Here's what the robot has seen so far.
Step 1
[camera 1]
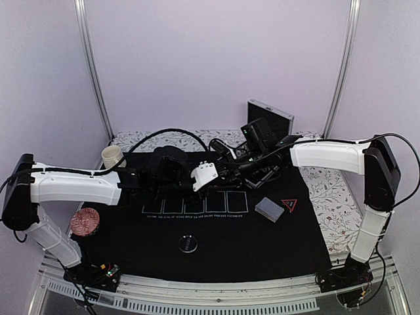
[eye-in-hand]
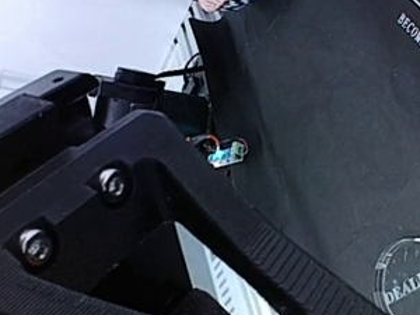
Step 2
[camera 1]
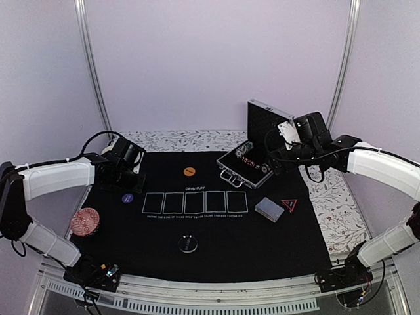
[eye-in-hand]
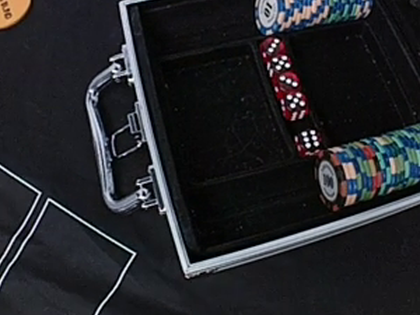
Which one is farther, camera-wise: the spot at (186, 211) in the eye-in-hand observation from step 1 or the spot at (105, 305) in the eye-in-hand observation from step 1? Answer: spot at (186, 211) in the eye-in-hand observation from step 1
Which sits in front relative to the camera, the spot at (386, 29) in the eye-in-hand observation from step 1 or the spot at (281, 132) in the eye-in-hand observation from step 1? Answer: spot at (386, 29) in the eye-in-hand observation from step 1
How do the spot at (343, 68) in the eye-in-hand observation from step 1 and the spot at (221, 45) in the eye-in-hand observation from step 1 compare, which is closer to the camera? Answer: spot at (343, 68) in the eye-in-hand observation from step 1
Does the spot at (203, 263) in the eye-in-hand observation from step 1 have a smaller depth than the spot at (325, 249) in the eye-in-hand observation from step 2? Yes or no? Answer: No.
